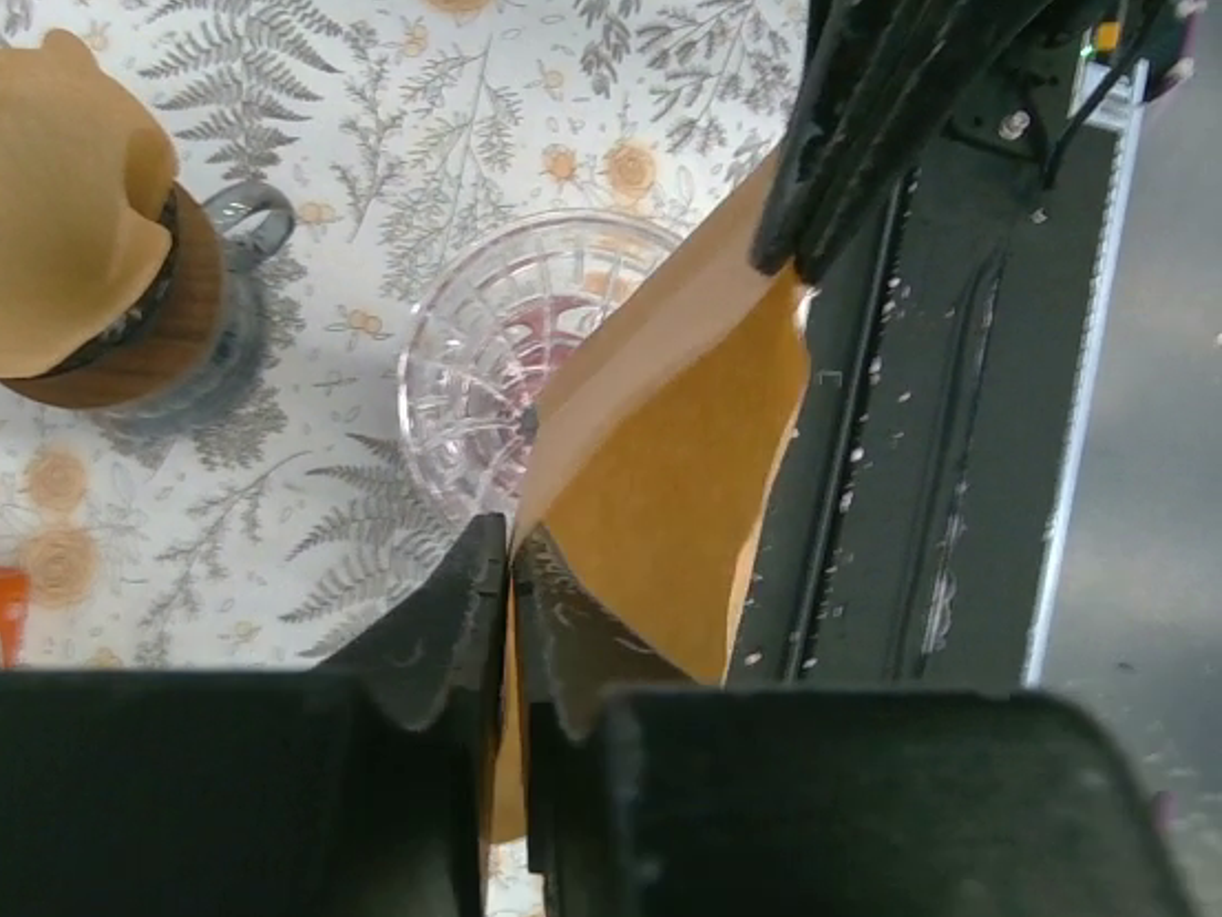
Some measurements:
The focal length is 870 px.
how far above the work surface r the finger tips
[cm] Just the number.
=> 28.9
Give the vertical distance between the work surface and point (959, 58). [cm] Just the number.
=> 35.6
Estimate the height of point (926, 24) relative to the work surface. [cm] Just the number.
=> 35.8
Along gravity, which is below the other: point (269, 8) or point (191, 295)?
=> point (269, 8)
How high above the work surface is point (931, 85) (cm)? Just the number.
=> 35.3
